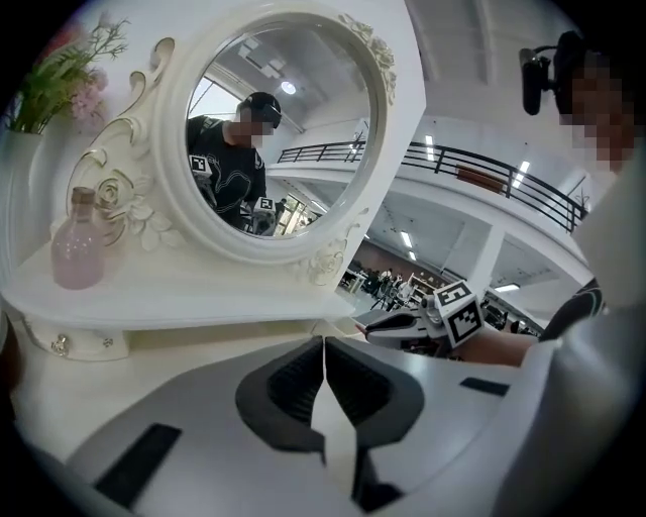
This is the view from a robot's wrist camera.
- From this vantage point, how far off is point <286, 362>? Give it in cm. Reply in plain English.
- Point <286, 362> has a depth from the camera of 6.6 centimetres.
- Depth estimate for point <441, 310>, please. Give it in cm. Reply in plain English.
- In this image, the depth of point <441, 310> is roughly 18.9 centimetres.
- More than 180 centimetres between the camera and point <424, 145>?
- Yes.
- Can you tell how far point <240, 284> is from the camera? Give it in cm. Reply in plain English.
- The camera is separated from point <240, 284> by 29.7 centimetres.
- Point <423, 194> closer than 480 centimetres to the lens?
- Yes.
